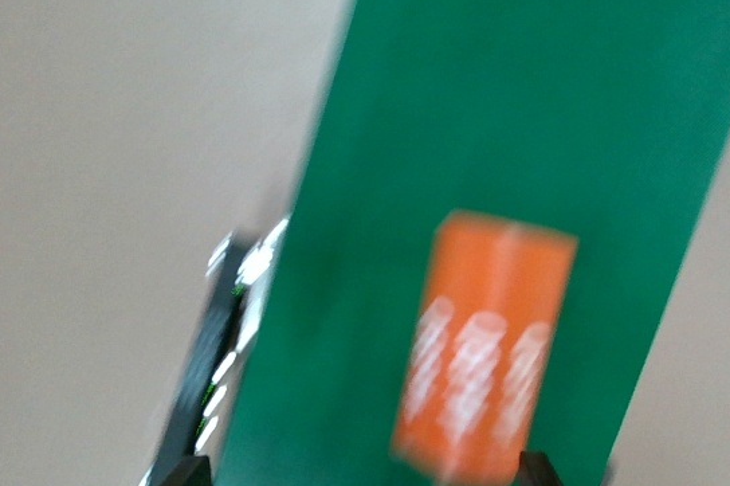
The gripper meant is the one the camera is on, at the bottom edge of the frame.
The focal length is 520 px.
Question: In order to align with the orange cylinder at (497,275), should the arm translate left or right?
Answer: Right.

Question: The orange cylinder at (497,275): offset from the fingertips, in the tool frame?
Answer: 1.6 inches right, 2.3 inches up and 0.5 inches forward.

